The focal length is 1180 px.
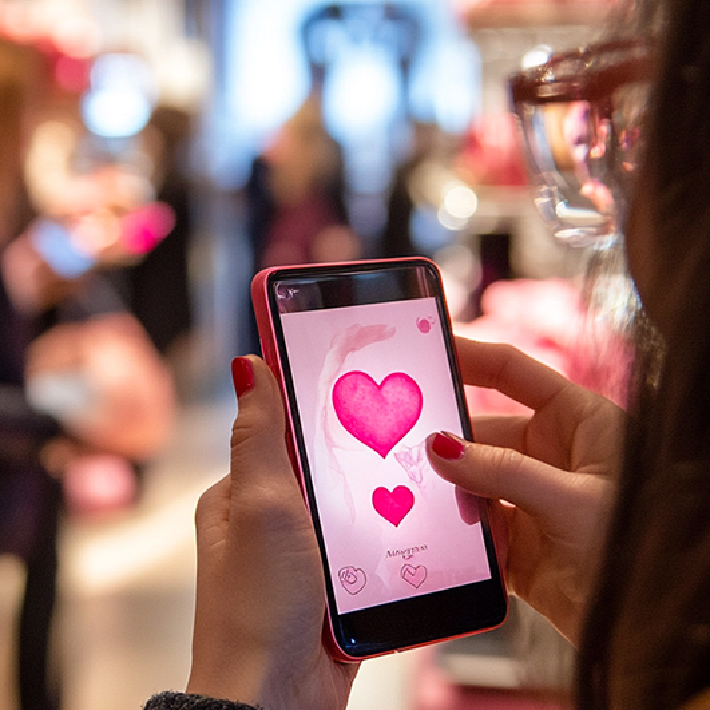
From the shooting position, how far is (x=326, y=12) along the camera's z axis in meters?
10.3

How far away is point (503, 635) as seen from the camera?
2.01m

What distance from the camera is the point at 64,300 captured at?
9.02 feet

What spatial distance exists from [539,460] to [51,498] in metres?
2.12

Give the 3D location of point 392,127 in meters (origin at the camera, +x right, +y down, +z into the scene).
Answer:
(0.30, -1.80, 9.51)

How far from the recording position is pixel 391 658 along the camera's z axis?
3493 mm

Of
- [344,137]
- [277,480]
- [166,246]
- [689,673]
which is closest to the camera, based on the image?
[689,673]

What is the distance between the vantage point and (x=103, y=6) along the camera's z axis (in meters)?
7.00

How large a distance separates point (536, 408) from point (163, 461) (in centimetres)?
520

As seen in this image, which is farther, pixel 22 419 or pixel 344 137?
pixel 344 137

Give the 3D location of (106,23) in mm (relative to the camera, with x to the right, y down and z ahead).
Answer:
(-1440, -1917, 7040)

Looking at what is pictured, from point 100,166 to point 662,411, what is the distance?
3.20m

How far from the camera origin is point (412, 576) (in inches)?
29.2

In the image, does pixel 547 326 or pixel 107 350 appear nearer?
pixel 547 326

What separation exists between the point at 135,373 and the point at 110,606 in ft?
4.98

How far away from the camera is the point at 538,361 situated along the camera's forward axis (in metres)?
0.83

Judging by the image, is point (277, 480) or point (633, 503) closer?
point (633, 503)

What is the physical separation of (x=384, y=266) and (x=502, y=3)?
1.45 m

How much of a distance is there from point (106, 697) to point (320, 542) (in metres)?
2.59

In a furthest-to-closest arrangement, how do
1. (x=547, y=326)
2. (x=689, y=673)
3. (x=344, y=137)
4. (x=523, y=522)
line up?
1. (x=344, y=137)
2. (x=547, y=326)
3. (x=523, y=522)
4. (x=689, y=673)

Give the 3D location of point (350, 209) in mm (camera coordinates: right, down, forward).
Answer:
(-19, -756, 6207)

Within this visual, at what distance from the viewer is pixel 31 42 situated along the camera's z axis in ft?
7.06

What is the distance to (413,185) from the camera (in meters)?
4.80
